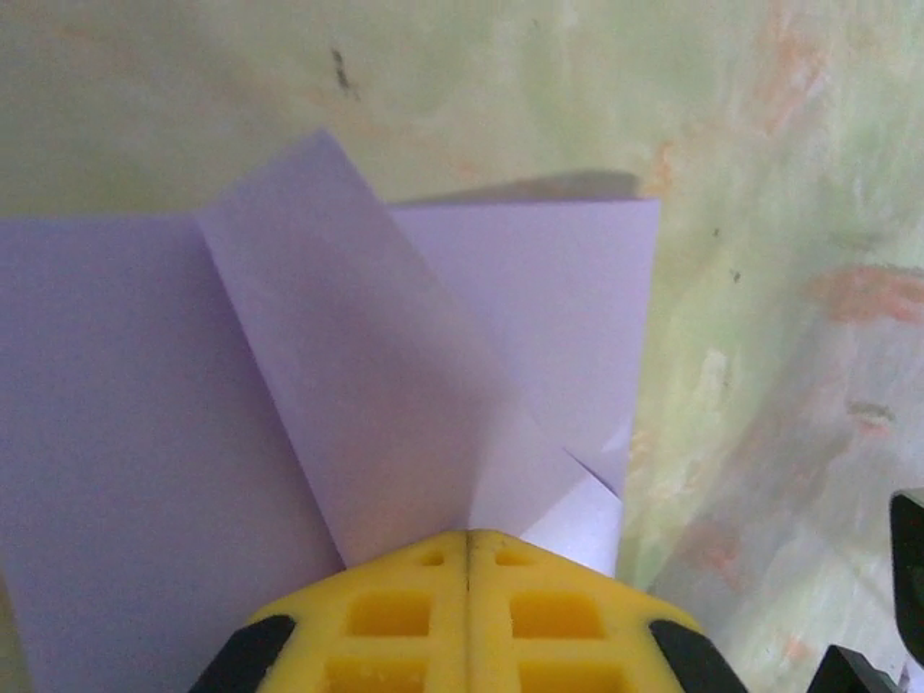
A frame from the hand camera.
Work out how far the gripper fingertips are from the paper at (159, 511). 5cm
